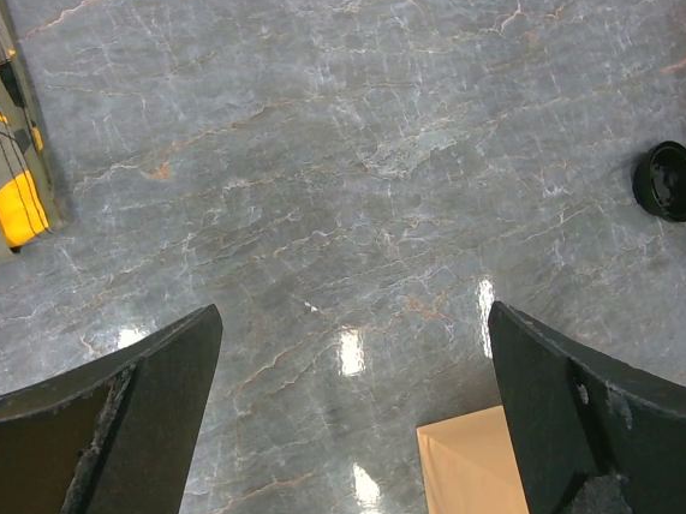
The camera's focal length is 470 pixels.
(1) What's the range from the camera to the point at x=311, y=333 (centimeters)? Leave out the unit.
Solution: 39.3
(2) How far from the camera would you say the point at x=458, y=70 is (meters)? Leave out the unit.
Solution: 0.452
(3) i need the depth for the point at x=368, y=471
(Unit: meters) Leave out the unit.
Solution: 0.398
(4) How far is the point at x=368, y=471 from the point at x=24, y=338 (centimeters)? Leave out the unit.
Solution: 28.2
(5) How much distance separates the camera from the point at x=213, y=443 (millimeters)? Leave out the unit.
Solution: 365
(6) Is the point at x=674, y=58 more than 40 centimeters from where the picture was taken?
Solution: yes
